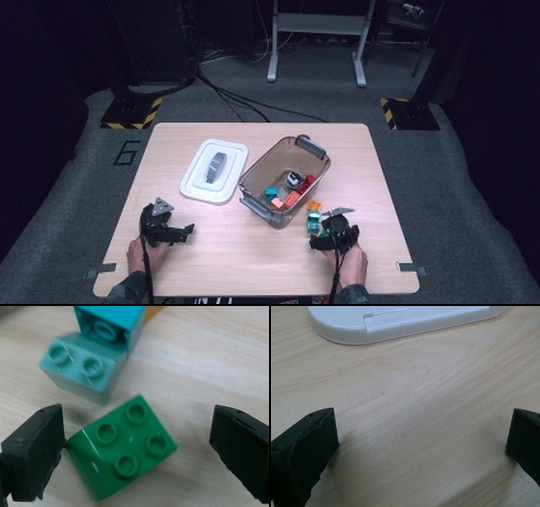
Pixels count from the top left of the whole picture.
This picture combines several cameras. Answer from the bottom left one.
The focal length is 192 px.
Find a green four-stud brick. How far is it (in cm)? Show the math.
Location: (125, 445)
Endpoints: (81, 473), (158, 420)
Apparent span = sqrt((158 - 81)^2 + (473 - 420)^2) = 93 px
True span: about 4.2 cm
Depth = focal length * true span / apparent span = 192 * 4.2 / 93 = 8.7 cm
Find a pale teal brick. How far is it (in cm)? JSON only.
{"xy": [81, 366], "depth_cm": 8.1}
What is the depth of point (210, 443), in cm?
10.4
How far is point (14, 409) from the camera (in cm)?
11.0
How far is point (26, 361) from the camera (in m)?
0.12
